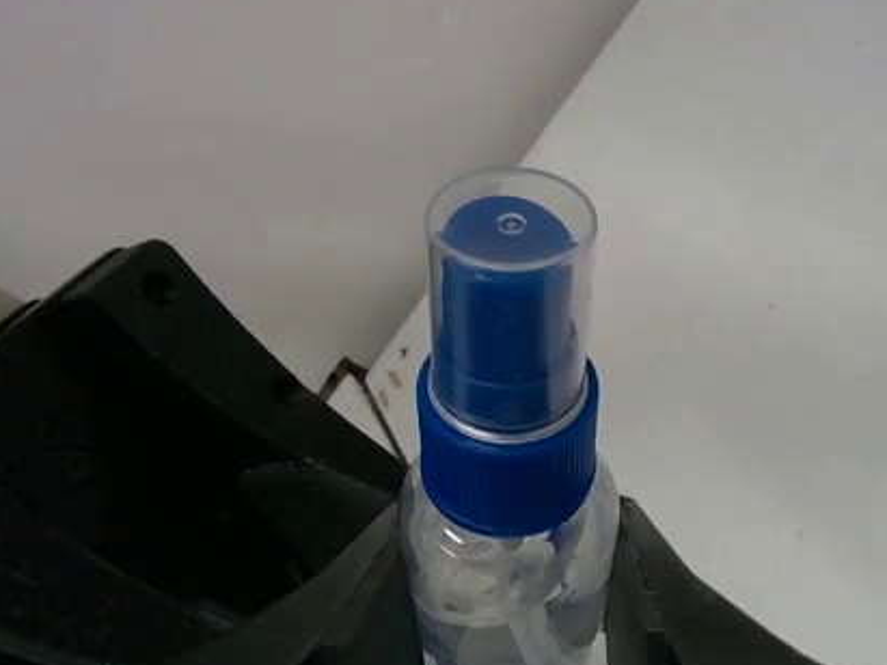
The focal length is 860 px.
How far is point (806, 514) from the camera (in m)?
0.391
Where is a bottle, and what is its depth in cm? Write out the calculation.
Pixel: (508, 501)
Edges: (417, 460), (598, 460)
Size in the image = 598 - 417 = 181 px
Actual size ≈ 2.4 cm
Distance = focal length * actual size / size in the image = 860 * 2.4 / 181 = 11.4 cm
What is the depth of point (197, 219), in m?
0.661
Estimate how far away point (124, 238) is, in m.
0.647
